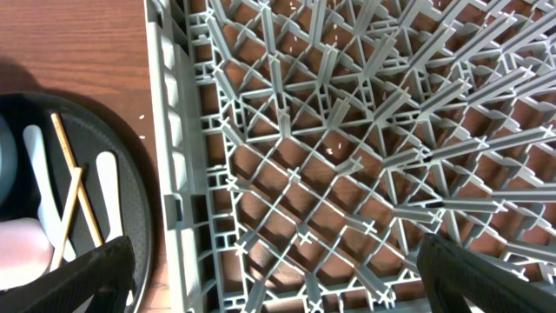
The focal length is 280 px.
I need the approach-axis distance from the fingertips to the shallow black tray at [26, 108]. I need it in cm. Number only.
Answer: 26.6
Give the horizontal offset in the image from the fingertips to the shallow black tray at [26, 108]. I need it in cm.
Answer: 31.2 left
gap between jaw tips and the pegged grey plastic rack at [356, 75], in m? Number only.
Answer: 0.282
